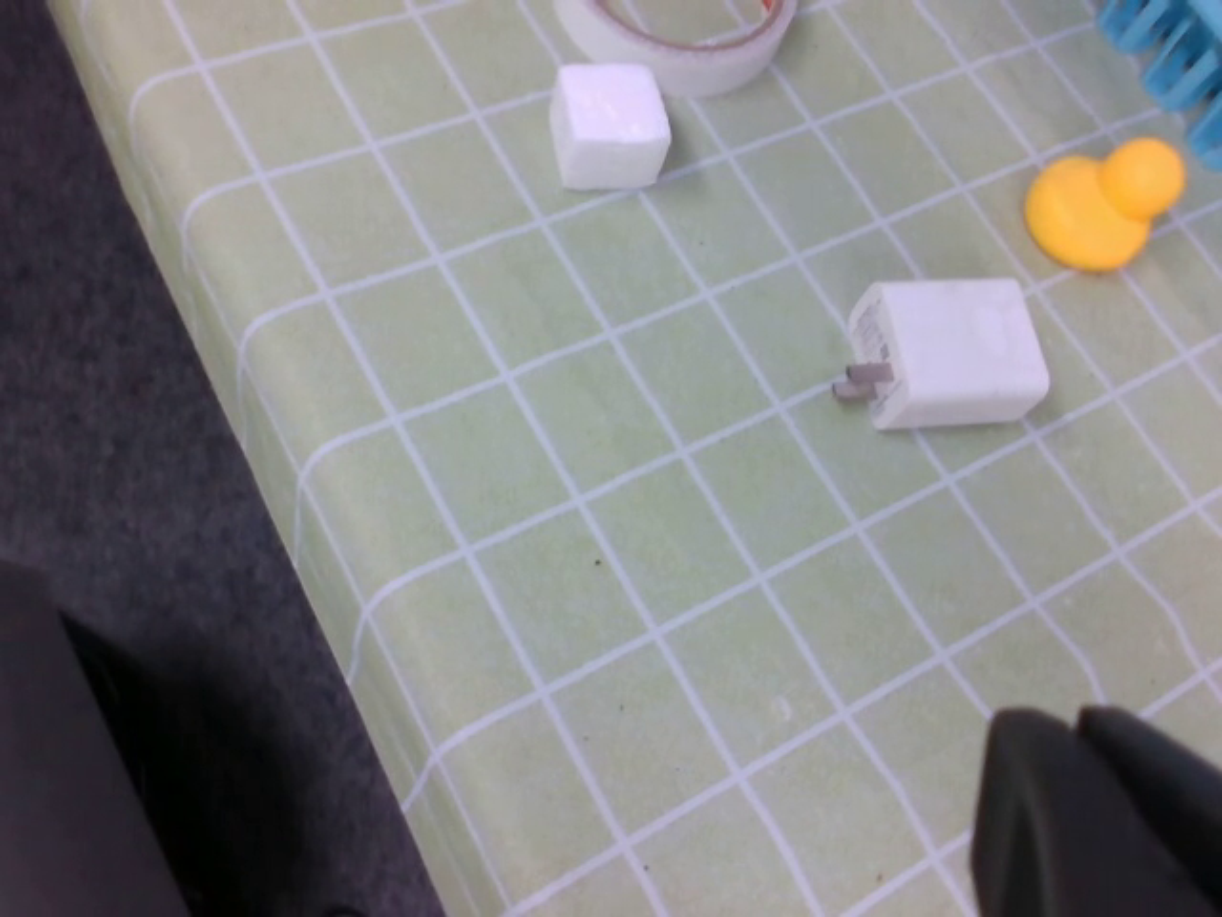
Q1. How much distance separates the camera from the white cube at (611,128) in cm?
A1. roughly 38.0 cm

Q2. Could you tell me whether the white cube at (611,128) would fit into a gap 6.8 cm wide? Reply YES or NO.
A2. YES

